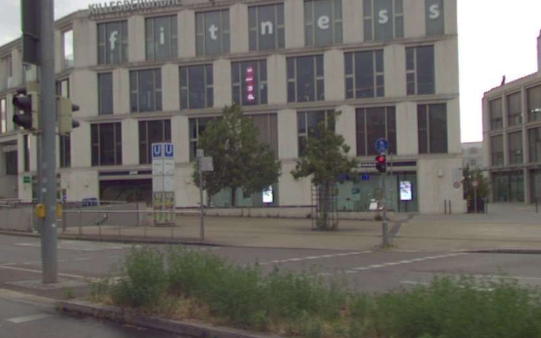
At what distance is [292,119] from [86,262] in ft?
109

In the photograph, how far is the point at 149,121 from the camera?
4925cm

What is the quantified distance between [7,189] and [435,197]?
4168 cm

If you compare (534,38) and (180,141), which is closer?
(180,141)

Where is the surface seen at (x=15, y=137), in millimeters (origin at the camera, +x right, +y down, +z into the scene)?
(-24191, -2882, 58651)

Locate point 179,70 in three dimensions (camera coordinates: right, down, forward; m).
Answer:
(-7.09, -7.39, 49.14)

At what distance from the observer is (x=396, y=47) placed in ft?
148

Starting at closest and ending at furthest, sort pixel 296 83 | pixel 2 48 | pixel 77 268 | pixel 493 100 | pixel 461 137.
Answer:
pixel 77 268, pixel 461 137, pixel 296 83, pixel 2 48, pixel 493 100

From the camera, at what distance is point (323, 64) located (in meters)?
46.5

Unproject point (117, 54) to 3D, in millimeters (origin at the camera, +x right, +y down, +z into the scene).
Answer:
(-12343, -8958, 50651)

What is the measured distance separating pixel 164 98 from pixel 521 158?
128 feet

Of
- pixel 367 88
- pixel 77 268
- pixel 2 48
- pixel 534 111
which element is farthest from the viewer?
pixel 534 111

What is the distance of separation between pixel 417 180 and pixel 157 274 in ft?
114

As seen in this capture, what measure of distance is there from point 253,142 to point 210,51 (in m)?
12.9

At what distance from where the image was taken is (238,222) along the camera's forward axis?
3268 cm

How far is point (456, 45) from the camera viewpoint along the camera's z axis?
44385 millimetres

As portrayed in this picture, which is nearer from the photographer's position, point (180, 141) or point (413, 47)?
point (413, 47)

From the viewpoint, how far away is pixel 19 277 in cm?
1050

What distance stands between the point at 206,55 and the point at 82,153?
12553mm

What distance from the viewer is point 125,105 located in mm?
49686

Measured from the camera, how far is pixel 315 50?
46.4 meters

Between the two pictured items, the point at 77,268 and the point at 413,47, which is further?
the point at 413,47

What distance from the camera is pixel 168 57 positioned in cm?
4943
